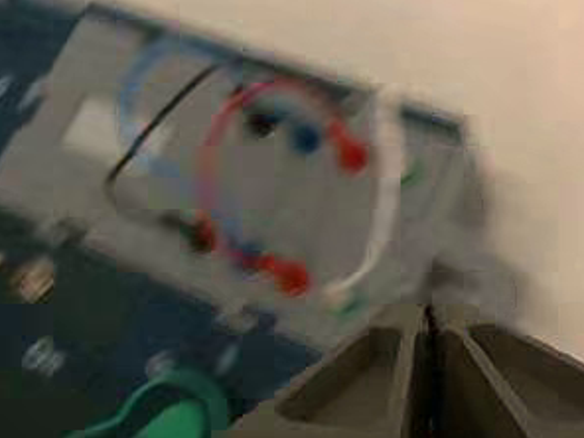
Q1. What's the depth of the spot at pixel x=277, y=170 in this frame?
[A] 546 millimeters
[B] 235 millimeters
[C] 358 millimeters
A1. [C]

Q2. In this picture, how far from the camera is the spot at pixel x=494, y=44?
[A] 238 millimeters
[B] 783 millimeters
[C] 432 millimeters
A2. [C]

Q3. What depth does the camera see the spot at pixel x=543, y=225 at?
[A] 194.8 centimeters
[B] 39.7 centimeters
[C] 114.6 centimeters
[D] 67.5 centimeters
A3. [B]

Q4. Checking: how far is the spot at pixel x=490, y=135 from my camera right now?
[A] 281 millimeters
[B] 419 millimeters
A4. [B]

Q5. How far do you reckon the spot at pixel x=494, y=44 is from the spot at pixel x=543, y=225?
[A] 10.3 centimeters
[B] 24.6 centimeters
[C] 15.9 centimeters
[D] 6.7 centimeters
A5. [A]

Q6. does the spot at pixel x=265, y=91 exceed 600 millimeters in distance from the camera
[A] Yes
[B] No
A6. [B]

